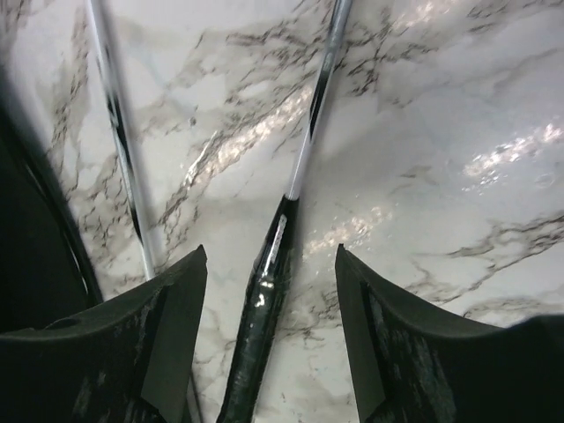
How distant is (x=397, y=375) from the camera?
0.07 metres

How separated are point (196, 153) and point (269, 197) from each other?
0.167 ft

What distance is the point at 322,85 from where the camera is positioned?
158 millimetres

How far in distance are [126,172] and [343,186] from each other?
139 millimetres

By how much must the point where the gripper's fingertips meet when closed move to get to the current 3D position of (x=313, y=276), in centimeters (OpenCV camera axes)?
(2.4, 1.9, 6.5)

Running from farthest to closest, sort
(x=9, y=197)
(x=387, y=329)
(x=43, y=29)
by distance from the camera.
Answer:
(x=9, y=197) → (x=43, y=29) → (x=387, y=329)

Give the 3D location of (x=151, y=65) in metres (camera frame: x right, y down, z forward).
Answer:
(-0.074, -0.082, 0.191)

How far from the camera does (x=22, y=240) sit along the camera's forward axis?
25.5cm

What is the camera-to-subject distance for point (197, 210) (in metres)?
0.22

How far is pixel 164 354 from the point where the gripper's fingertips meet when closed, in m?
0.06

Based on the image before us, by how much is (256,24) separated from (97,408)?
16.5 cm

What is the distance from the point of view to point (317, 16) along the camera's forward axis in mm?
157

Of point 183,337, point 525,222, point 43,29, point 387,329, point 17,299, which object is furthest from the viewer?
point 17,299

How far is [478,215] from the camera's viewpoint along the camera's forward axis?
17.1 cm

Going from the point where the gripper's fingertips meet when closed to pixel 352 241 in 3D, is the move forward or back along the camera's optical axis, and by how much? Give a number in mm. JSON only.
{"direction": "forward", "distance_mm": 48}

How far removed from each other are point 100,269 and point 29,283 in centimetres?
5.4

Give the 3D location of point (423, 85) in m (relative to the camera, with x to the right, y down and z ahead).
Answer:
(0.063, -0.058, 0.156)

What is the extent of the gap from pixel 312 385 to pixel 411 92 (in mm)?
209

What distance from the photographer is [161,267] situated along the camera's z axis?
251 mm

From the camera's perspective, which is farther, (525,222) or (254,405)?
(254,405)

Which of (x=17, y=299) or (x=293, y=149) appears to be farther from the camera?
(x=17, y=299)

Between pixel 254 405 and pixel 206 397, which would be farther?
pixel 206 397

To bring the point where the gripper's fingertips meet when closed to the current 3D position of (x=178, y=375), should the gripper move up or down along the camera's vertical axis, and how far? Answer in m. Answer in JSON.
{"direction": "down", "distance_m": 0.032}

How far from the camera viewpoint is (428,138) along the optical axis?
16.4 cm

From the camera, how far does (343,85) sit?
0.17 meters

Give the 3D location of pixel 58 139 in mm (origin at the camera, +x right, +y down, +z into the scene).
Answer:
(-153, -50, 233)

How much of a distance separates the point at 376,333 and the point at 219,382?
9.50 inches
